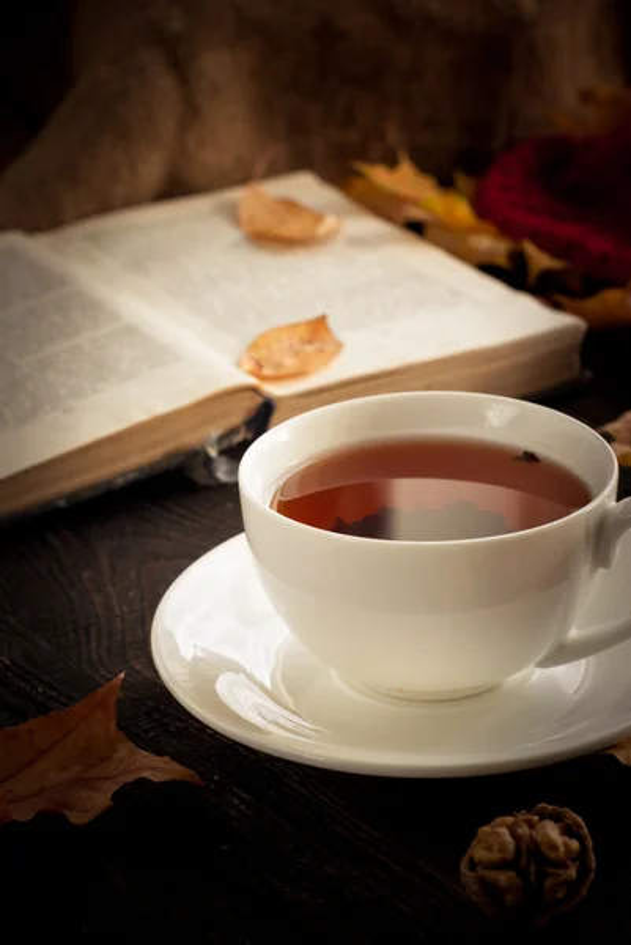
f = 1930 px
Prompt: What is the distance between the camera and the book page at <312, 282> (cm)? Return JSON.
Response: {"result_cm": 73.6}

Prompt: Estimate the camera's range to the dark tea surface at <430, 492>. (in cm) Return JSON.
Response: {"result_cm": 52.4}

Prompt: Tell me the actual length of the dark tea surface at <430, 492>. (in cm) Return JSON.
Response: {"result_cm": 8.4}

